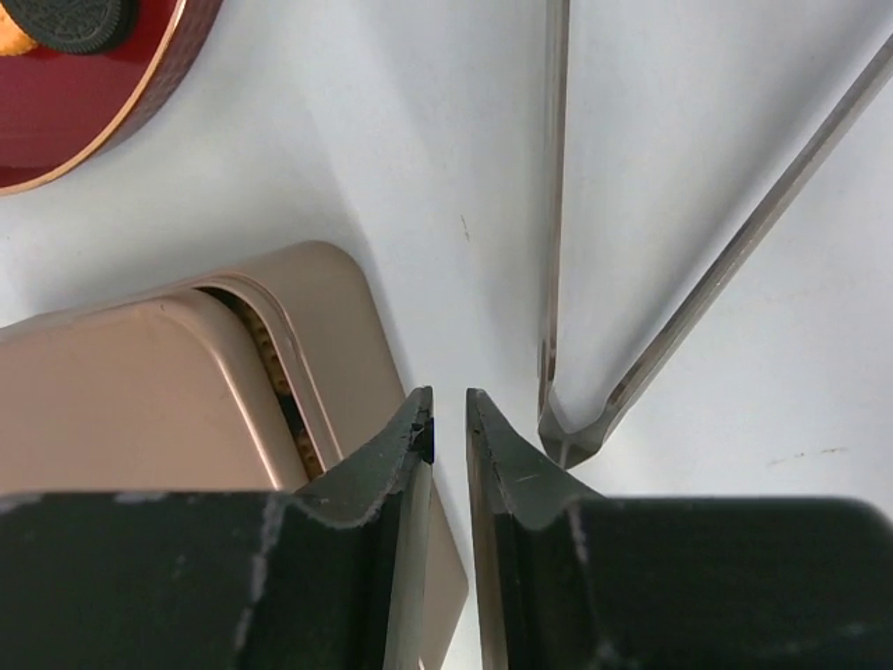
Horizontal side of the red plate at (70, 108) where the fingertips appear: right
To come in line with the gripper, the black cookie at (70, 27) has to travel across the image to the right.
